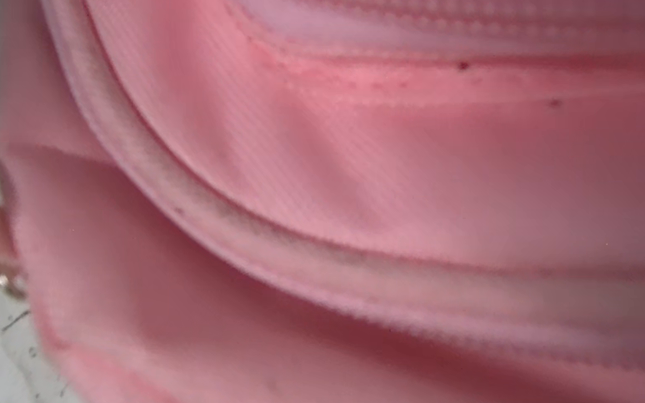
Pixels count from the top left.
<question>Where along the depth axis is the spot at (x=262, y=86), counting from the camera?
1: 88.7 cm
2: 9.2 cm
3: 19.5 cm
4: 41.6 cm</question>
<answer>2</answer>
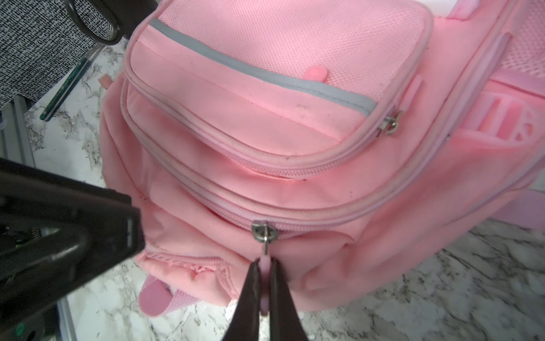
<question>Where along the depth axis is the spot at (x=217, y=308), counting from the camera?
1: 15.7 cm
2: 31.0 cm</question>
<answer>1</answer>
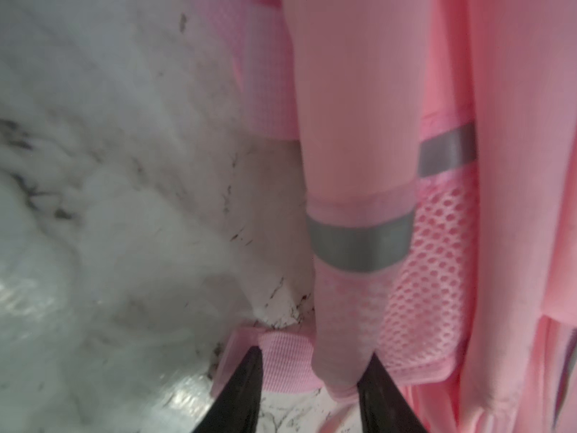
<question>Where along the depth axis is the spot at (x=105, y=246), counting from the camera?
1: 26.9 cm
2: 14.2 cm
3: 7.5 cm</question>
<answer>3</answer>
